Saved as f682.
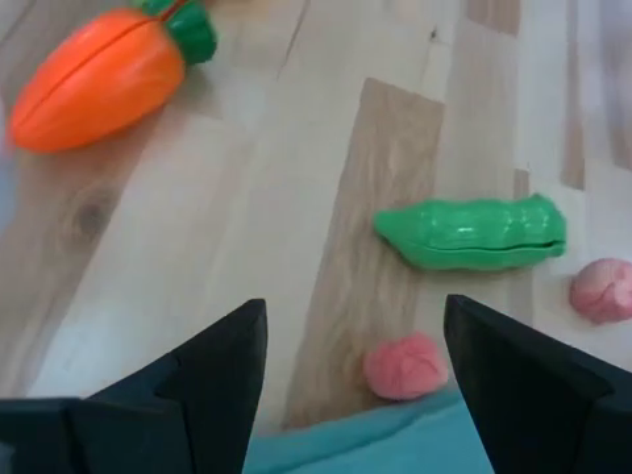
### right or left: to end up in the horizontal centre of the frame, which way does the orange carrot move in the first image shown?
right

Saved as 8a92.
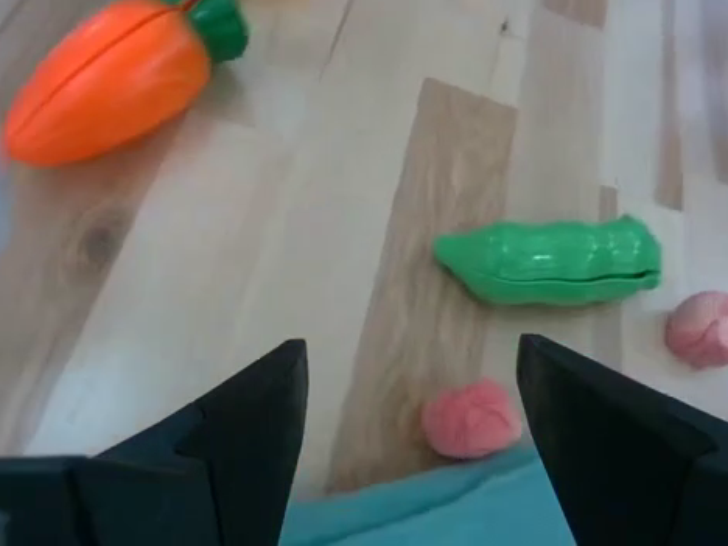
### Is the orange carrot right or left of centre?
left

